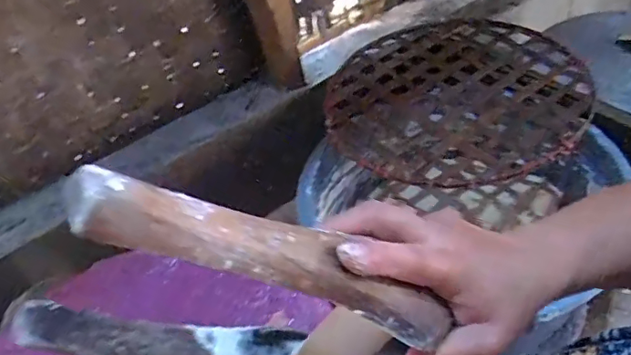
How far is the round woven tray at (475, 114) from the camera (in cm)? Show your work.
Endpoints: (324, 104), (594, 104)
Physical size ≈ 40.3 cm
Apparent size = 594 - 324 = 270 px
Focal length ≈ 530 px
Distance = focal length · physical size / apparent size = 530 · 40.3 / 270 = 79.1 cm
